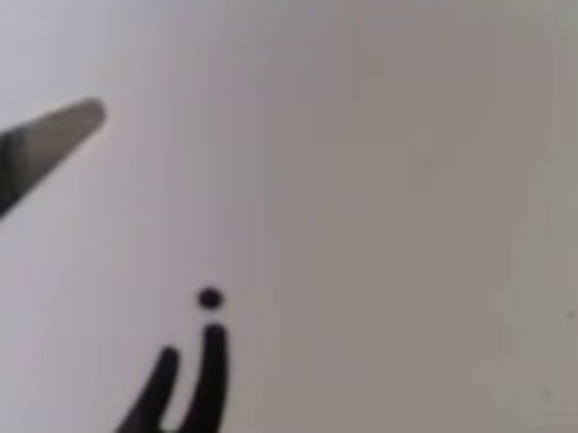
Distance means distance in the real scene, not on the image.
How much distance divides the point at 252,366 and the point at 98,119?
0.018 metres

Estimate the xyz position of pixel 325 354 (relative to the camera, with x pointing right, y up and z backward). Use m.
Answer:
(0.002, -0.009, -0.060)

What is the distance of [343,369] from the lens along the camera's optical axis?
6.1 cm

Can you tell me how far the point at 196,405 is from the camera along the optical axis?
0.060m

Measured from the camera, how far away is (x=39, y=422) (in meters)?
0.061

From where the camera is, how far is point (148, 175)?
0.055 metres

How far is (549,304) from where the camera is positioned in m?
0.064

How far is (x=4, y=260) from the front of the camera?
0.058 metres

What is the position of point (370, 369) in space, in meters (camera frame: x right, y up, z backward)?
(0.005, -0.010, -0.061)

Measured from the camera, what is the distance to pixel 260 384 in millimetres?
60

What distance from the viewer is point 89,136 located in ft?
0.179

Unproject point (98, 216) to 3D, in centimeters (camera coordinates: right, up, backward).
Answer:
(-1.1, 0.0, -5.6)

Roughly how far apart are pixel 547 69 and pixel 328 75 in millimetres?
13

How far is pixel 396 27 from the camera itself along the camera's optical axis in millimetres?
54

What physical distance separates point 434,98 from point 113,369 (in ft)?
0.082
